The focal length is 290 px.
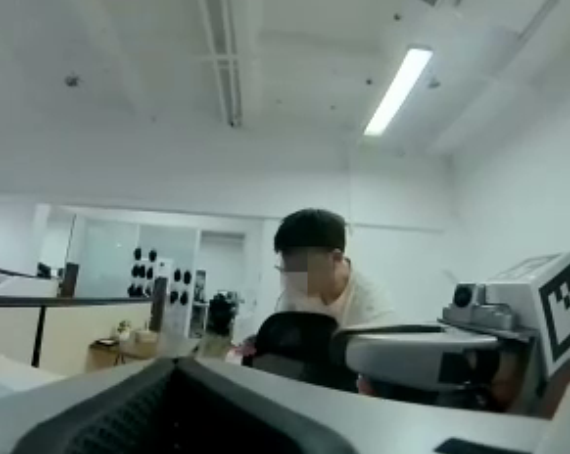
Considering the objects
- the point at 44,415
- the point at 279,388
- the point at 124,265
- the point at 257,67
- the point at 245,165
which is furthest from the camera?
the point at 124,265

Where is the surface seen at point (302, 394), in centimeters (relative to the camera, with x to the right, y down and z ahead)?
(0.7, 4.7, 8.2)

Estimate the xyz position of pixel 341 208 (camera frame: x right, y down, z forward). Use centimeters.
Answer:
(70.9, -22.7, 385.7)

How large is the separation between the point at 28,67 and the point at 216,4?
2512 mm

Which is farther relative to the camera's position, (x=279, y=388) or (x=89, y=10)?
(x=89, y=10)

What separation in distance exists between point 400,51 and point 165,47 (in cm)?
235.0

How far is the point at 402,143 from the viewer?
414.1 centimetres

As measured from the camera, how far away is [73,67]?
2.546 meters

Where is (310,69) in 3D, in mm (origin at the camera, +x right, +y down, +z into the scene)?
(350, -1646, 3023)

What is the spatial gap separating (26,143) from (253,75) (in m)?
3.655

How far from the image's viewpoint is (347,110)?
12.170 ft

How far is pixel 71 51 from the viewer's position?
7.597 ft

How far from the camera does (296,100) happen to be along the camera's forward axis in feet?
11.603

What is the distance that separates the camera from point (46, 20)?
1.846m

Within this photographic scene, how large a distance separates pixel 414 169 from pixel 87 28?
13.899ft

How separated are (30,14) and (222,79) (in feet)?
7.048

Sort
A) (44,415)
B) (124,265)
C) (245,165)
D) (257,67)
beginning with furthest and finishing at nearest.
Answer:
(124,265) → (245,165) → (257,67) → (44,415)

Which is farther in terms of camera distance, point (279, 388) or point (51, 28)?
point (51, 28)

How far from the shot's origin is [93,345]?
1.570 metres

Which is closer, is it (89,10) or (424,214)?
(89,10)

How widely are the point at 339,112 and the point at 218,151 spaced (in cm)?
163.3

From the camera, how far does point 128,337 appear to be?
1916 millimetres

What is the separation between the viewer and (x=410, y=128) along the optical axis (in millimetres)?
3802
